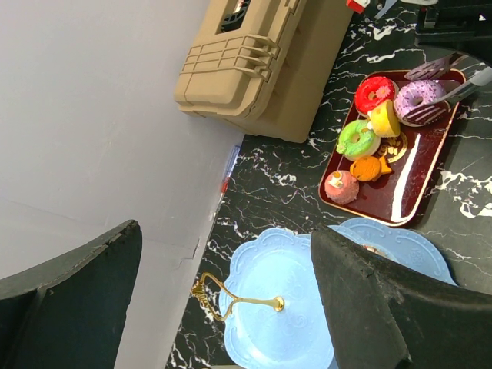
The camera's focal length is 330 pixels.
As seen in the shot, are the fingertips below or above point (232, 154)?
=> The fingertips appear below point (232, 154) in the shot.
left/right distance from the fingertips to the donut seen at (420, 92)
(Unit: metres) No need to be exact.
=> 0.27 metres to the right to line up with the donut seen at (420, 92).
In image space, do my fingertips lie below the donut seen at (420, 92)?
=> Yes.
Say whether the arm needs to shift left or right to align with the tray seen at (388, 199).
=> Should be right.
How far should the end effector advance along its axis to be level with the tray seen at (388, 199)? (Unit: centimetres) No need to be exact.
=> Roughly 22 centimetres ahead of the tips.
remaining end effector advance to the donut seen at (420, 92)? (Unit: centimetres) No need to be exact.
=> 32 centimetres or so.
